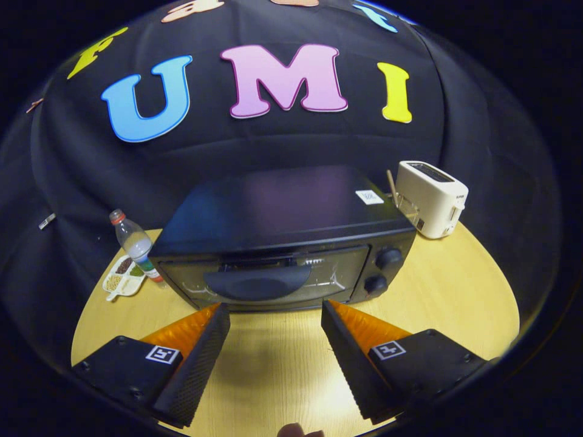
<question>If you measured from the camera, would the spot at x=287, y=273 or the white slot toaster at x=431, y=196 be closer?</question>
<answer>The spot at x=287, y=273.</answer>
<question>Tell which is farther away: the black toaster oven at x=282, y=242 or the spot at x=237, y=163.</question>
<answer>The spot at x=237, y=163.</answer>
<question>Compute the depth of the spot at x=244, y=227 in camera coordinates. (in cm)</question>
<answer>~21.3 cm.</answer>
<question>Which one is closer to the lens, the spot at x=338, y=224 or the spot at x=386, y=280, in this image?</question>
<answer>The spot at x=338, y=224.</answer>
